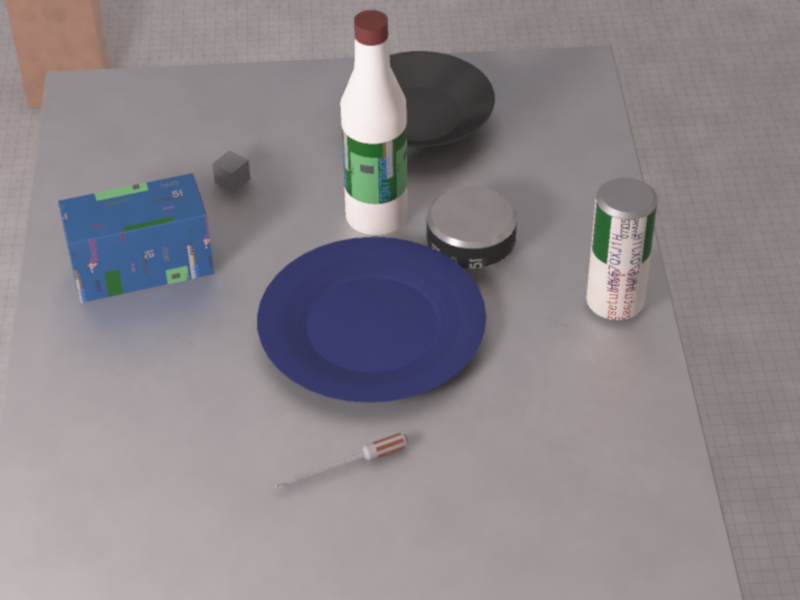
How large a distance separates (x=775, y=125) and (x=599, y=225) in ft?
5.095

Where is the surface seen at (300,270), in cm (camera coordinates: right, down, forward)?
(-9.2, -2.7, 160.1)

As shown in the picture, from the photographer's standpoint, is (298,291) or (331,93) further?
(331,93)

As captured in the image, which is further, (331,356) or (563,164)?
(563,164)

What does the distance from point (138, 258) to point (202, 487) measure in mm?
248

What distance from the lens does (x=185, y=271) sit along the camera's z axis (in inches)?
63.10

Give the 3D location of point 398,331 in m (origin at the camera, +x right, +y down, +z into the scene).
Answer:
(-0.001, 0.028, 1.557)

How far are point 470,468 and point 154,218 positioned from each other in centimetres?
37.1

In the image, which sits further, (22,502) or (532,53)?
(532,53)

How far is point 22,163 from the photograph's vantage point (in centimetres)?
291.3

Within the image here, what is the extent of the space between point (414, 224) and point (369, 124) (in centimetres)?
14.4

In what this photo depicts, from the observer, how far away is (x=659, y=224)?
2789 mm

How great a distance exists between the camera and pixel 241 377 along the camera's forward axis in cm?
152.6

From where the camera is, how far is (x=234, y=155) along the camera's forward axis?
169.7 centimetres

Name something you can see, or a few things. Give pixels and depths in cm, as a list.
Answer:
- bottle (374, 133): 156.1 cm

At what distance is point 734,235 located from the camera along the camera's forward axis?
2769 mm

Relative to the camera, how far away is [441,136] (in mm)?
1746

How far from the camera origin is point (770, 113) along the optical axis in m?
2.981
